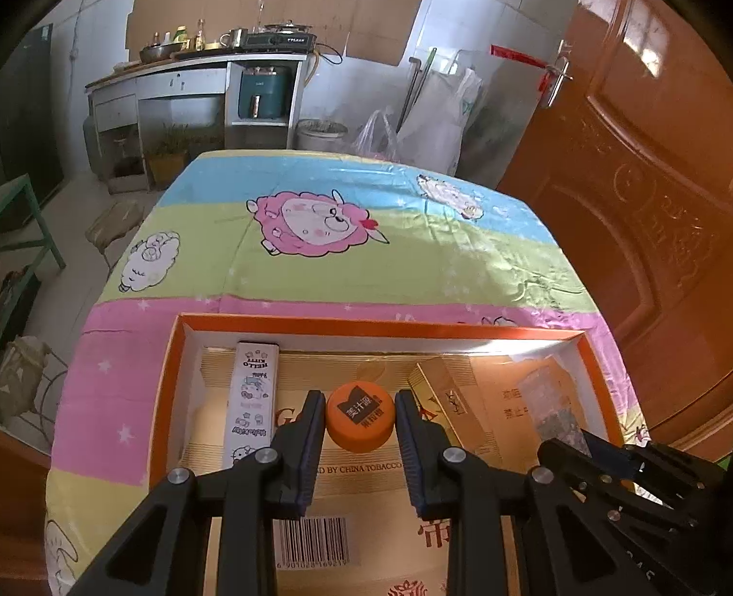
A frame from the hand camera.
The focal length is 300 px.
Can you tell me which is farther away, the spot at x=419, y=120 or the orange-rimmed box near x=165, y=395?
The spot at x=419, y=120 is further away.
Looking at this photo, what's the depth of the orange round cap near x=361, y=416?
About 11.3 cm.
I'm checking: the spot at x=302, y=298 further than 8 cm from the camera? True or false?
True
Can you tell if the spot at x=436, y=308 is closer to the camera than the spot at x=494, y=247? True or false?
True
